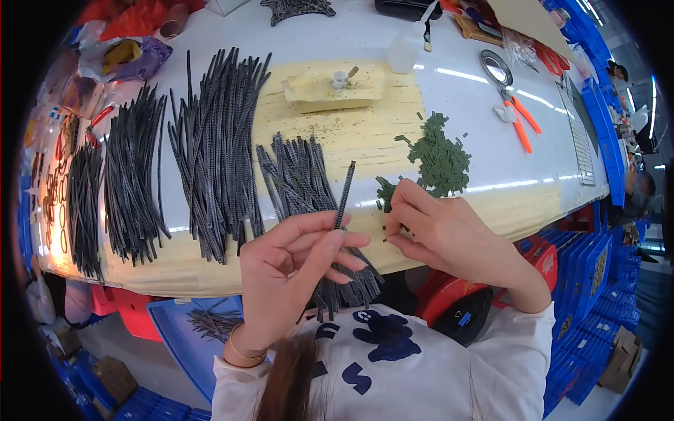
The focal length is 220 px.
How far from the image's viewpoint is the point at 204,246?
20.0cm

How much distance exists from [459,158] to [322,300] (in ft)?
0.766

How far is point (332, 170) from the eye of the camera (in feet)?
0.728

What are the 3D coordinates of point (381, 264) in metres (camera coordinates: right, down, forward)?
(0.035, 0.058, 0.230)

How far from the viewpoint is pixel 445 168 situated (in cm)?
23.3

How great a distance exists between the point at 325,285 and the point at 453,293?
553mm

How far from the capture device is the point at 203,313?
0.472 m

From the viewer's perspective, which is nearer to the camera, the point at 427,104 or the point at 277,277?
the point at 277,277

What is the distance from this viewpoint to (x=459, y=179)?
240 mm

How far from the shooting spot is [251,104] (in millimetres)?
201

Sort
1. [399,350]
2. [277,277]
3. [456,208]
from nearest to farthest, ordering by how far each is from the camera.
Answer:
[277,277]
[456,208]
[399,350]

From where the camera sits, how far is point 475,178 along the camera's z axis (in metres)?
0.248

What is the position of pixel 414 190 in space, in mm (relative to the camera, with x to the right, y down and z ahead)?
(60, -19, 194)

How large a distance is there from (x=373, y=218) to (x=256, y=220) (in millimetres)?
121

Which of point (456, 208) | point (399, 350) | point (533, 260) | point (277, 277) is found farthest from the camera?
point (533, 260)

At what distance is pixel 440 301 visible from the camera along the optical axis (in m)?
0.589

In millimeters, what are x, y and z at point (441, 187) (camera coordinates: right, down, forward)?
(108, -27, 237)

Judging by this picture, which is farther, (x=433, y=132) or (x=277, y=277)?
(x=433, y=132)

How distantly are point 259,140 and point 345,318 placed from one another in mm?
271

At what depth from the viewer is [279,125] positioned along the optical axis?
213 mm

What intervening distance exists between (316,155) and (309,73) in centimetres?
8.8

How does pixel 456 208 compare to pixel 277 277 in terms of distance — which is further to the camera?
pixel 456 208

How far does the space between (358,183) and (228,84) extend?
195mm
